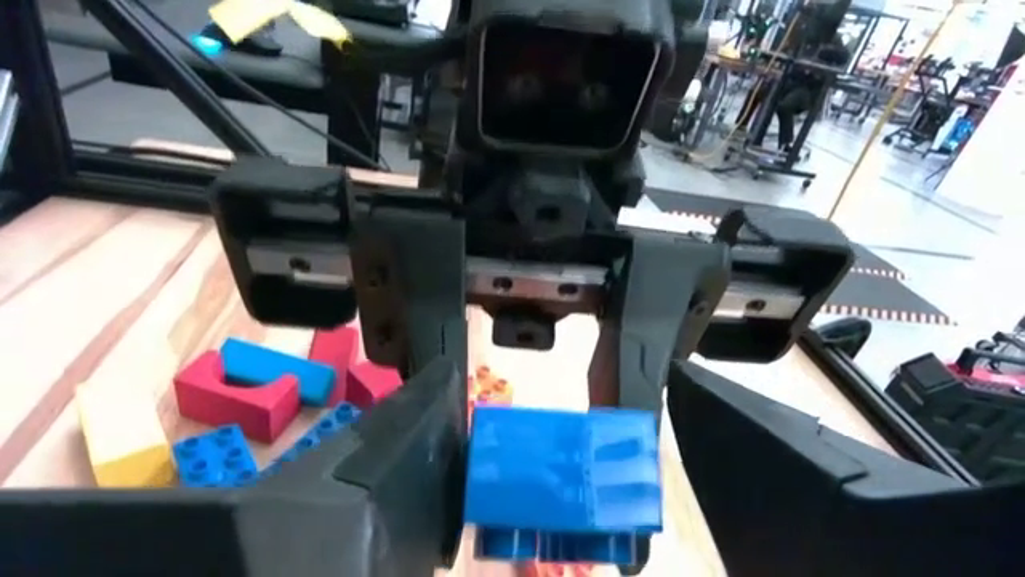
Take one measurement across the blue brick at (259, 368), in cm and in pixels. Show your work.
Physical span ≈ 7.1 cm
Edges: (221, 357), (330, 389)
Span in the image = sqrt((330 - 221)^2 + (389 - 357)^2) = 114 px
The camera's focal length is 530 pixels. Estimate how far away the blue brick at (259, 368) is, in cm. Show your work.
Distance = focal length * physical span / span in the image = 530 * 7.1 / 114 = 33.0 cm
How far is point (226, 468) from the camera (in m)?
0.26
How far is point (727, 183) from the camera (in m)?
4.30
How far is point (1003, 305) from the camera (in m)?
3.21
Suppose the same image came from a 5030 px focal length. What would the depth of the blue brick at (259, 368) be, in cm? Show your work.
Distance = focal length * physical span / span in the image = 5030 * 7.1 / 114 = 313.3 cm
